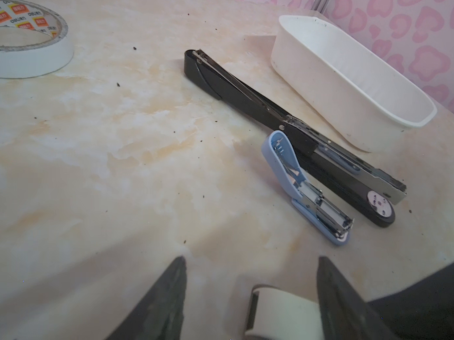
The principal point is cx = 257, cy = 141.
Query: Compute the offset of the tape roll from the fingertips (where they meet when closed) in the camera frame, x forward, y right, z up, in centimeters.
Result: (8.6, -20.0, 11.5)
